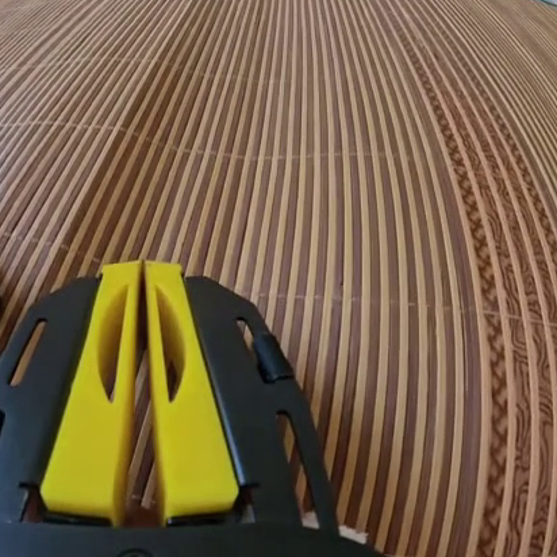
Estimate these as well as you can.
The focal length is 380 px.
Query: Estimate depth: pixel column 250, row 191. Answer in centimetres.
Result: Approximately 20.3 cm.
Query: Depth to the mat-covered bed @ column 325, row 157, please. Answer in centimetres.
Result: The camera is 22.3 cm from the mat-covered bed @ column 325, row 157.
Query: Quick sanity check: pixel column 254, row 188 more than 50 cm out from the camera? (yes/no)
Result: no
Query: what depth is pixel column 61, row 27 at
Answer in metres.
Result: Depth: 0.327 m.
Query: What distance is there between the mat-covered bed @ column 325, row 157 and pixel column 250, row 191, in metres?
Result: Looks like 0.053 m.
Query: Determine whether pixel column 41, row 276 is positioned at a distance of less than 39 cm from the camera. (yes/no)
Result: yes
